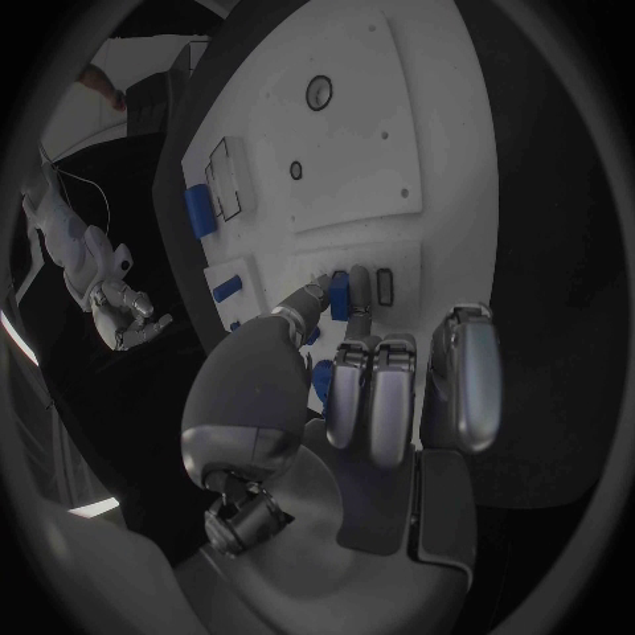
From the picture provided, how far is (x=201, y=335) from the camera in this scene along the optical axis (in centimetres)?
56.2

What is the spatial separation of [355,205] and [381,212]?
1.9cm

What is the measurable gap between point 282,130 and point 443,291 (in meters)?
0.16

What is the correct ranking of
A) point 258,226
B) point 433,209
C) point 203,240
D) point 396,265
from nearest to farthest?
point 433,209 < point 396,265 < point 258,226 < point 203,240

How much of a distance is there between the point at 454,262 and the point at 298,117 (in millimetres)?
140

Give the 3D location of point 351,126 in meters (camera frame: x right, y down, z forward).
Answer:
(0.020, -0.098, 0.089)

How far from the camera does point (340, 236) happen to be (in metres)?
0.14

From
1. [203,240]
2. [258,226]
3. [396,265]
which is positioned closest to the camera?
[396,265]

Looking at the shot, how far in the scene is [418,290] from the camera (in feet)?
0.37

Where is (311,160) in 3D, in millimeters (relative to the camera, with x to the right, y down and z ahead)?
(-6, -93, 113)

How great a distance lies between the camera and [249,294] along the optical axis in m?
0.23

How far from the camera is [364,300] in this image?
12.8 centimetres

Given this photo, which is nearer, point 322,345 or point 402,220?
point 402,220

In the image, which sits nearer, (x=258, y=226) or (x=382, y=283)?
(x=382, y=283)

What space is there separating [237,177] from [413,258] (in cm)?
17.0

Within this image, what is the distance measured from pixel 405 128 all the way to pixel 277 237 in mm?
139

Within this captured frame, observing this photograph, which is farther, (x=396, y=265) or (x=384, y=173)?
(x=396, y=265)

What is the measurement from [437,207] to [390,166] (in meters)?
0.04

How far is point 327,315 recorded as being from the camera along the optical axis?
0.597 feet

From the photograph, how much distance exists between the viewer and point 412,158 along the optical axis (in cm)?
8.0

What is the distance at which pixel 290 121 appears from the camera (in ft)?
0.35

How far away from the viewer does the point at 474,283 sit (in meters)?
0.09

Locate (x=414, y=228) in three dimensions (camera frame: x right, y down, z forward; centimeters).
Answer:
(6.2, -4.8, 10.4)
